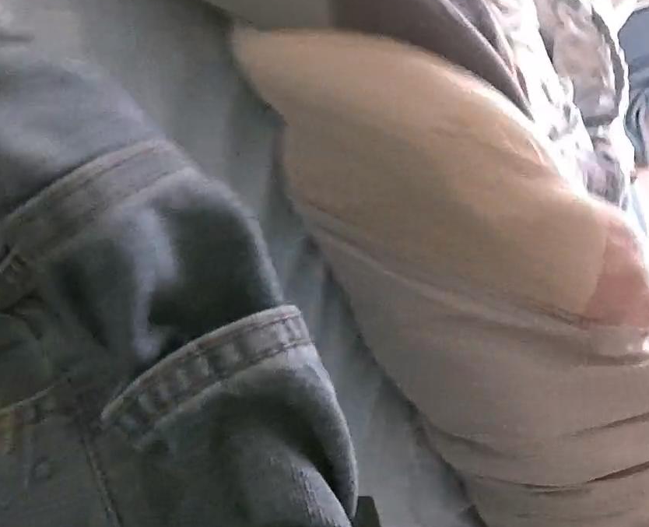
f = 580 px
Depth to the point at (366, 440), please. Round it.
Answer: 40 cm
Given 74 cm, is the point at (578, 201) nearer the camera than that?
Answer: yes
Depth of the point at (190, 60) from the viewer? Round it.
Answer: 38 cm
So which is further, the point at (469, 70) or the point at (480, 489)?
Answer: the point at (480, 489)
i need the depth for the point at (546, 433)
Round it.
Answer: 35 cm
